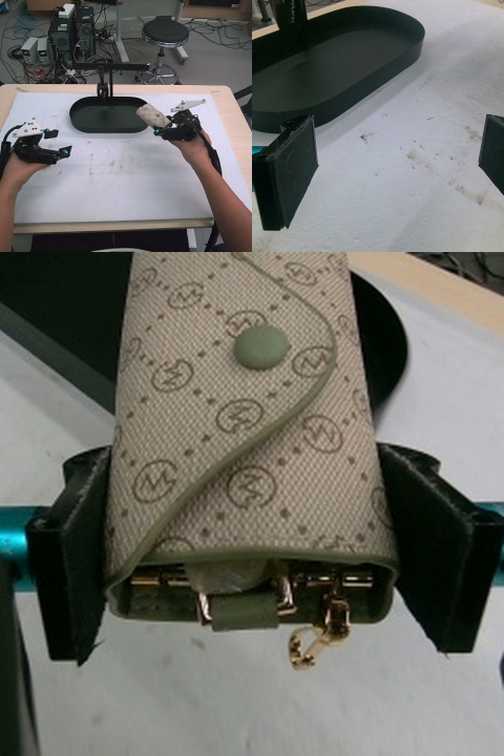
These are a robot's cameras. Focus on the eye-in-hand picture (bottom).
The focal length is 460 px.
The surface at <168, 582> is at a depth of 9.5 centimetres.
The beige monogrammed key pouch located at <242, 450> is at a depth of 8.9 centimetres.
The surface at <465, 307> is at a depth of 33.0 centimetres.
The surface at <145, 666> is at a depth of 17.5 centimetres.
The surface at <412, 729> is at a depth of 17.5 centimetres.
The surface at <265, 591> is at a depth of 9.2 centimetres.
